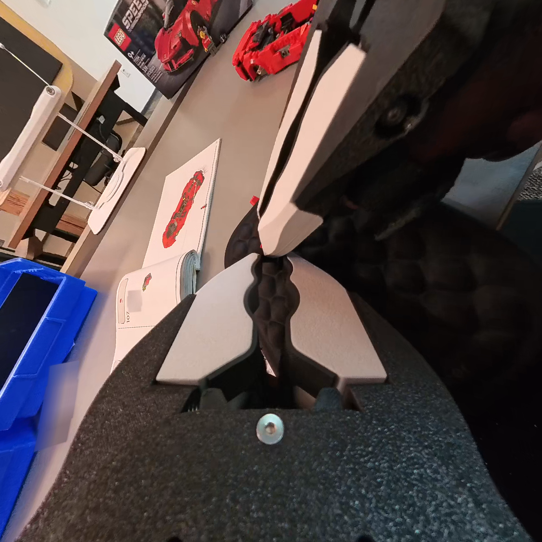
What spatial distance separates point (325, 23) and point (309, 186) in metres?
0.064

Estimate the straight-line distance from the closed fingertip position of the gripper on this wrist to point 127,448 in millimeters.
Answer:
111

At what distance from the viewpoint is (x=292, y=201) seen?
0.079 meters

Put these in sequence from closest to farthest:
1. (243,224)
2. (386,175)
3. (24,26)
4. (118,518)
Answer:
(118,518) < (386,175) < (243,224) < (24,26)

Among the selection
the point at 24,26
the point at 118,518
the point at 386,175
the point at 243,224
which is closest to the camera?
the point at 118,518

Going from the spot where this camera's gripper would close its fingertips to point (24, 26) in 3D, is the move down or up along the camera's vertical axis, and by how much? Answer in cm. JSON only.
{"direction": "up", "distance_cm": 40.3}

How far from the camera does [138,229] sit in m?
0.375

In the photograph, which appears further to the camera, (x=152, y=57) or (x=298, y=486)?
(x=152, y=57)

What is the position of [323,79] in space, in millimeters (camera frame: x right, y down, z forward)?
(16, -59, 70)

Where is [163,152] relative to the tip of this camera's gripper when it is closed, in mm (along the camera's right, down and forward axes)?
(-205, -219, 291)

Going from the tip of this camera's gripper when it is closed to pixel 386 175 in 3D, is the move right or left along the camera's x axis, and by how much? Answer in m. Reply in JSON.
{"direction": "right", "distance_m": 0.036}

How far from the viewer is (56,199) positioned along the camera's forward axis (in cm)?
146.6

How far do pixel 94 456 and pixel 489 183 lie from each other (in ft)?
0.598

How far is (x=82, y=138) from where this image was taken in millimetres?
1384

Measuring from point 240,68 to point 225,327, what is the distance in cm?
35.7

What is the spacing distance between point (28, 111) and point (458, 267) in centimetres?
66.3

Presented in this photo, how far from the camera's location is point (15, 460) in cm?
28.2

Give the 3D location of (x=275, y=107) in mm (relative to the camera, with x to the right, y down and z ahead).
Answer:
(5, -185, 257)

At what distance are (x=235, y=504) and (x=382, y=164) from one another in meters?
0.088

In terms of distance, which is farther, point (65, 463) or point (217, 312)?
point (217, 312)

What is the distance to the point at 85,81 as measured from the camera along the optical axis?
3.443 m

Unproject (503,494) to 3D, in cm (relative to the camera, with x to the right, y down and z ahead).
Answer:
(7.6, 7.3, 7.5)

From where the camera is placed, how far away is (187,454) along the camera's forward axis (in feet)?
0.151

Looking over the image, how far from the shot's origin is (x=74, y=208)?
10.344 feet

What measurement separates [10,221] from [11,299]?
4.967 meters

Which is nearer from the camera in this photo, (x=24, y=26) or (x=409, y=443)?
(x=409, y=443)

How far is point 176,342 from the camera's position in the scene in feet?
0.245
